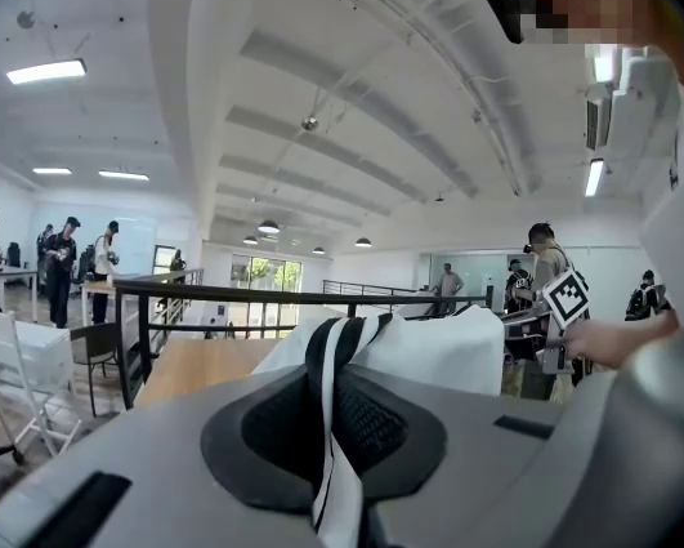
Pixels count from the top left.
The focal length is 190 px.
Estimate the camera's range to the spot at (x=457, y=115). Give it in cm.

226.0

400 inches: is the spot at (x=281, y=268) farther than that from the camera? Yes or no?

no

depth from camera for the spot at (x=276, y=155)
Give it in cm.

383.8

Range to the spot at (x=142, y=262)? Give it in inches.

127.7

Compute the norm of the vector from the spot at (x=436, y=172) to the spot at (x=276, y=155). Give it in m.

3.717

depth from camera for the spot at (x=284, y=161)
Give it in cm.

409.7

